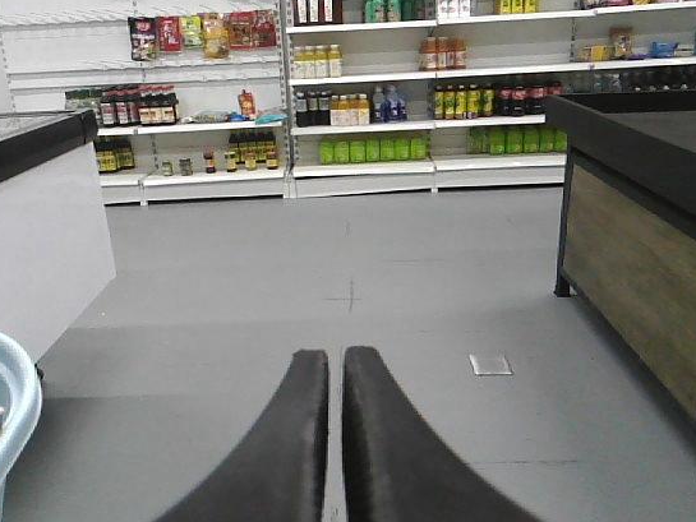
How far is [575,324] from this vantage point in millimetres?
2212

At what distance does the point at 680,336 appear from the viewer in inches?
60.76

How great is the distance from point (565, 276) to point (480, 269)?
0.433 metres

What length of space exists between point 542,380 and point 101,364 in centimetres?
138.5

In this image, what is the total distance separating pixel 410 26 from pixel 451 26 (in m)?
0.342

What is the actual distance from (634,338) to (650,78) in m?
2.673

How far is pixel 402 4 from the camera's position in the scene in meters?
3.828

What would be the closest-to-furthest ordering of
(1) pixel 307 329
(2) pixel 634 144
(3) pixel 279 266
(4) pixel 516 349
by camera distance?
(2) pixel 634 144, (4) pixel 516 349, (1) pixel 307 329, (3) pixel 279 266

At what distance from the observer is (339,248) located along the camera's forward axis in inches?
119.66

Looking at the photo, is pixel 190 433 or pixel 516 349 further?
pixel 516 349

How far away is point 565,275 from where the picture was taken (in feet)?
7.705

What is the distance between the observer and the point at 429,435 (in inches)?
3.43

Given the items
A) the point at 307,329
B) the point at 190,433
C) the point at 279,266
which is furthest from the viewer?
the point at 279,266

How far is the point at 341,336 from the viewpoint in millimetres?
2214

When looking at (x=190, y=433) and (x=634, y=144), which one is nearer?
(x=634, y=144)

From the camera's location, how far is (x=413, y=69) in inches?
158.33

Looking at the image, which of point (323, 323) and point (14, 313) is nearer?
point (14, 313)

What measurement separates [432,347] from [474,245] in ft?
3.387

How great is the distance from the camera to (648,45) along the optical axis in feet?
13.143

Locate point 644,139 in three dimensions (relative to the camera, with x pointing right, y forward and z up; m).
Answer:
(0.691, 1.500, 0.285)

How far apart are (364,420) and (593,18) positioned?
14.453 feet

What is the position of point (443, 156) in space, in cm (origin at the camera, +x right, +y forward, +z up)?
(62.0, 411.2, 68.4)

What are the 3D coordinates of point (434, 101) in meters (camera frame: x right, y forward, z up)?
(0.539, 3.933, 0.999)
